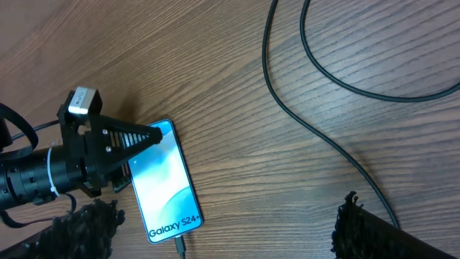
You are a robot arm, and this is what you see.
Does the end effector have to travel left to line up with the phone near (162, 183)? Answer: Yep.
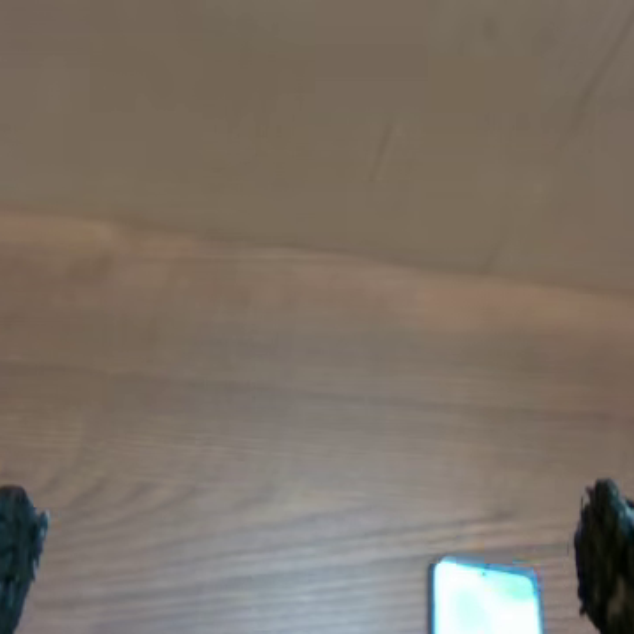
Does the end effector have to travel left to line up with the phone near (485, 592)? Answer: Nope.
